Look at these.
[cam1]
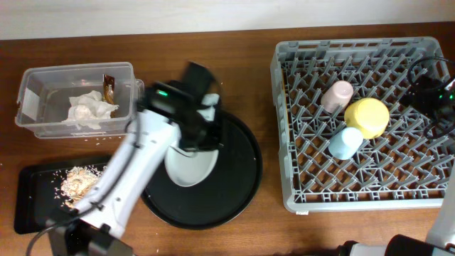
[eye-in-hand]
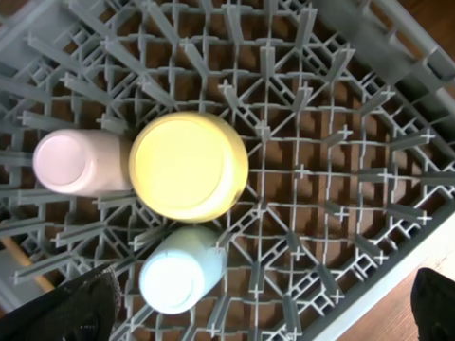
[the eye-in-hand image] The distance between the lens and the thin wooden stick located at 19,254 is 35.9 cm.
